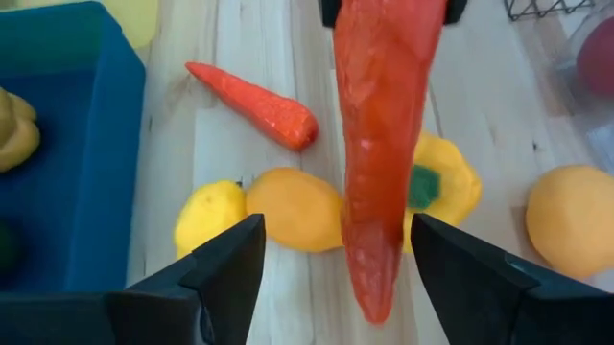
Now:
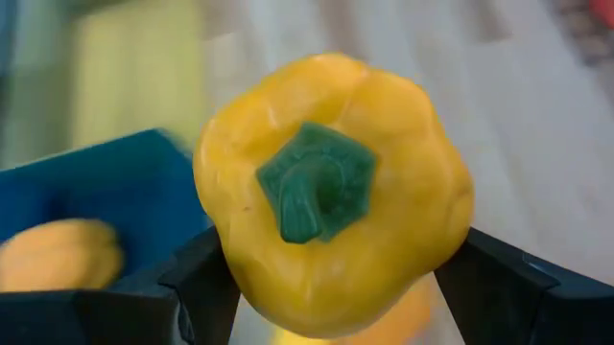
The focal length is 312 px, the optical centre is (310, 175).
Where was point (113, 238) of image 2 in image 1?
[32, 116]
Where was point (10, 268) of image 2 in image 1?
out of view
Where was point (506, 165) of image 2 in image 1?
hidden
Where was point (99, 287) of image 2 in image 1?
[6, 162]
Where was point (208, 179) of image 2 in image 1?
moved
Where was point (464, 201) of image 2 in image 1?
moved
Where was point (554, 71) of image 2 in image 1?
[473, 24]
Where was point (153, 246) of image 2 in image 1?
[74, 138]
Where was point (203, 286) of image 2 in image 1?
on the gripper
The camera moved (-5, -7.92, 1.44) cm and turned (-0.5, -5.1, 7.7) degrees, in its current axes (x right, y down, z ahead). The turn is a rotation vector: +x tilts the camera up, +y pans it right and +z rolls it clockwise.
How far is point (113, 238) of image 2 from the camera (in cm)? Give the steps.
Same point in image 1: (32, 116)
Lens distortion: small
Without the rotation = (32, 116) rotated by (0.5, 5.1, -7.7) degrees = (73, 151)
Parallax in y = 151 − 238 = -87 px
Pixels from centre = 151 − 175 = -24 px
Depth = (focal length × move down − pixels from centre × move ahead) ÷ parallax = (312 × (-7.92) − (-24) × 1.44) ÷ (-87) = (-2471.04 − (-34.56)) ÷ (-87) = -2436.48 ÷ (-87) = 28.0 cm
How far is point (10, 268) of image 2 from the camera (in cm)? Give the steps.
Same point in image 1: out of view, so can't triangulate
Depth ≈ 24.1 cm
